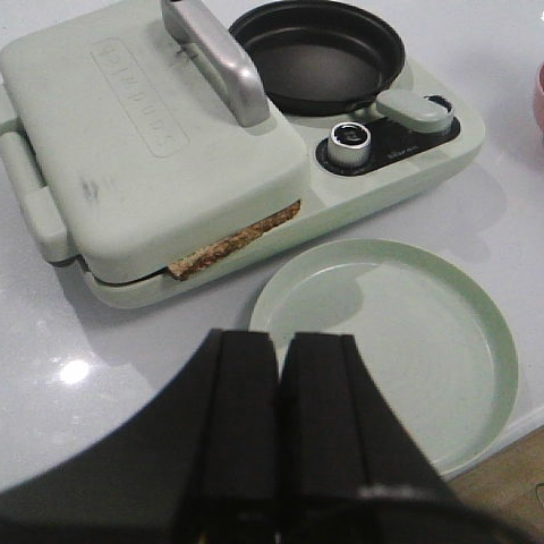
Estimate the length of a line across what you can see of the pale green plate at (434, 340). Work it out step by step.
Actual size ≈ 18.1 cm
Edges: (292, 260), (509, 413)
Apparent size = √((509 − 292)² + (413 − 260)²) = 266 px
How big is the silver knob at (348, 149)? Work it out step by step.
Actual size ≈ 3.8 cm
Edges: (348, 121), (348, 167)
Apparent size = 167 − 121 = 46 px
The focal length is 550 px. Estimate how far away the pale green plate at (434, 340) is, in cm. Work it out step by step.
Depth = focal length × actual size / apparent size = 550 × 18.1 / 266 = 37.4 cm
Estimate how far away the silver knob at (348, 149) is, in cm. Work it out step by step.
Depth = focal length × actual size / apparent size = 550 × 3.8 / 46 = 45.4 cm
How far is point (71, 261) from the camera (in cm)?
36.9
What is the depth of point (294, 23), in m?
0.565
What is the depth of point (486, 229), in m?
0.482
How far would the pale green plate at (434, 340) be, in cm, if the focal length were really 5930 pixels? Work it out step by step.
Depth = focal length × actual size / apparent size = 5930 × 18.1 / 266 = 403.5 cm
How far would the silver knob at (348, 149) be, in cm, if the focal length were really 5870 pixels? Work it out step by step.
Depth = focal length × actual size / apparent size = 5870 × 3.8 / 46 = 484.9 cm
